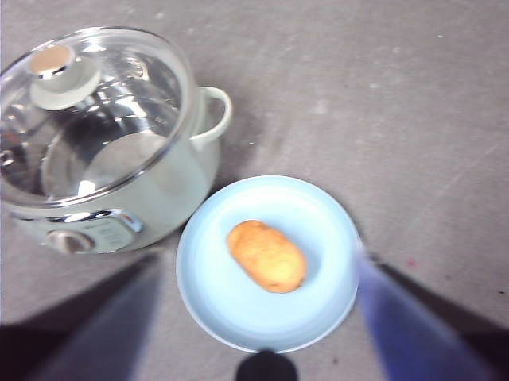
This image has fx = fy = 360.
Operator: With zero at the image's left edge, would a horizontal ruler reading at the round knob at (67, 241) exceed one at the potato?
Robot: no
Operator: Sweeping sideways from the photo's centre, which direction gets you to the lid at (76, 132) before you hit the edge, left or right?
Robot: left
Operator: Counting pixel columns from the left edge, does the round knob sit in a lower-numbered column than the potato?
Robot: yes
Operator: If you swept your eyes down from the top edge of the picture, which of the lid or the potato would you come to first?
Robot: the lid
